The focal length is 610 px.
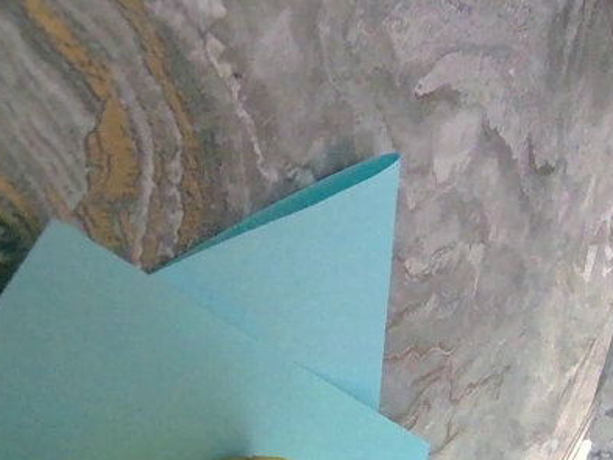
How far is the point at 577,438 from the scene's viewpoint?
566 millimetres

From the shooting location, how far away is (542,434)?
1.208 ft

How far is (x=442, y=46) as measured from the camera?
0.12 metres

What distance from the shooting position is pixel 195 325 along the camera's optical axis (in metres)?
0.07

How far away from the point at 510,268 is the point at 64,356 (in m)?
0.17

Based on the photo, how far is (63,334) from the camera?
5.9cm

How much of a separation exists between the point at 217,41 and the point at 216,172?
15mm

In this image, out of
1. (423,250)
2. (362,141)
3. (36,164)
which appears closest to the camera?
(36,164)

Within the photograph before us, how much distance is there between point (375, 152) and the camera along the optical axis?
0.11 m

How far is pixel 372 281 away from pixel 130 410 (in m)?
0.05

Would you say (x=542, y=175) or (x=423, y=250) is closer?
(x=423, y=250)

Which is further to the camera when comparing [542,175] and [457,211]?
[542,175]

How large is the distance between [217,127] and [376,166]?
3.7 cm

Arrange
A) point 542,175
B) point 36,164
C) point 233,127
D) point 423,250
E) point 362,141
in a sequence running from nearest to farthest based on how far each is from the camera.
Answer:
point 36,164 → point 233,127 → point 362,141 → point 423,250 → point 542,175

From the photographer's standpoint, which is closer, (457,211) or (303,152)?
(303,152)

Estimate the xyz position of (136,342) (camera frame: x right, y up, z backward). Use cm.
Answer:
(-1.9, -1.3, -6.7)

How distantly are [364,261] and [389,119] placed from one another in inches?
0.96

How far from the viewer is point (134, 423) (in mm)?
70

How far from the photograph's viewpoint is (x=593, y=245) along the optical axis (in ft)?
1.09

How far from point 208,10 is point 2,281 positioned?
35 mm

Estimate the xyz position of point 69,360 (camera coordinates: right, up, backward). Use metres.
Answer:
(-0.024, -0.014, -0.060)

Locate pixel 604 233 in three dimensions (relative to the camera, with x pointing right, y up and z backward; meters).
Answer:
(0.161, -0.002, -0.351)

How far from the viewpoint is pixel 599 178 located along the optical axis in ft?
0.97
